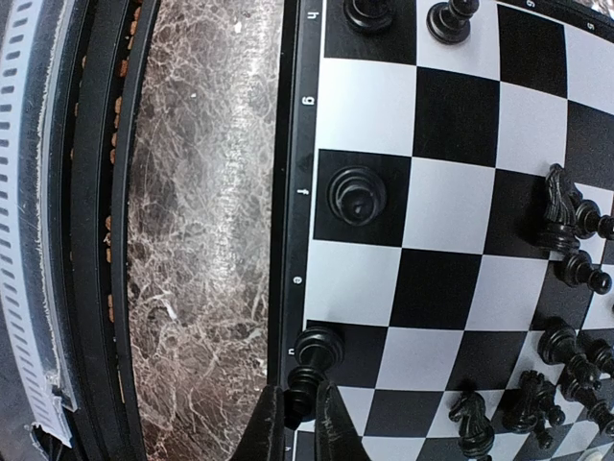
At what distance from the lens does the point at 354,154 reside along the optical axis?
0.348 feet

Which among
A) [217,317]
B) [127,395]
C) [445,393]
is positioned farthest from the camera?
[127,395]

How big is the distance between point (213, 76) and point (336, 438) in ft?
0.43

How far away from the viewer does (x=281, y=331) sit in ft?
0.41

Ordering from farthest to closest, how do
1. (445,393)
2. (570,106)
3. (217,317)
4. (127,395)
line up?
1. (127,395)
2. (217,317)
3. (445,393)
4. (570,106)

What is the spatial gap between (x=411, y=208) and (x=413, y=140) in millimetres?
23

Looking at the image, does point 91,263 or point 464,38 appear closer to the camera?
point 464,38

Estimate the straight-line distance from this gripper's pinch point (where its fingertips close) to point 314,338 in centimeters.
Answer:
2.8

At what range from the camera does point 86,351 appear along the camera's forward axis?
0.17 meters

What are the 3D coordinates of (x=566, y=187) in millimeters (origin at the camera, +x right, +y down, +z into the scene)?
(96, -16, 90)

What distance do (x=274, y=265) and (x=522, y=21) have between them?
13.3cm

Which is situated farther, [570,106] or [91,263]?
[91,263]

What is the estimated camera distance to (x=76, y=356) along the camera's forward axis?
0.17 metres

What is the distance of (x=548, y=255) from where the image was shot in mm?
103

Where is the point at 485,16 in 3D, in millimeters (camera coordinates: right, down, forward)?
(67, -77, 88)

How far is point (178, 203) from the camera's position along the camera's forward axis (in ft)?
0.45

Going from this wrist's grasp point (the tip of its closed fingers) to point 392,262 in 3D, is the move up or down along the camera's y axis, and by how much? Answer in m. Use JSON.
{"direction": "up", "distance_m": 0.041}

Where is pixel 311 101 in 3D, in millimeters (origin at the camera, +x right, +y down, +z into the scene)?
(4, -43, 104)

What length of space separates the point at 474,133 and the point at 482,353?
88mm

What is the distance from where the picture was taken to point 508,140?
0.10 meters

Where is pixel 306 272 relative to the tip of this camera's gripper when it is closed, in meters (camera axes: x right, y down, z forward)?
(0.003, -0.037, 0.025)

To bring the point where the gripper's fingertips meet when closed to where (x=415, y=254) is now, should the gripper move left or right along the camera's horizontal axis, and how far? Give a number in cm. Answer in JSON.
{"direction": "right", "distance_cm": 4.1}

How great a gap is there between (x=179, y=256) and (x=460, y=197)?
11.9cm

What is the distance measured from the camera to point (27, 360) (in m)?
0.18

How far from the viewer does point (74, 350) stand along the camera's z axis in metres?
0.17

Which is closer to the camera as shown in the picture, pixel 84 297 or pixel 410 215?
pixel 410 215

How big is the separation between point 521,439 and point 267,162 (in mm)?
193
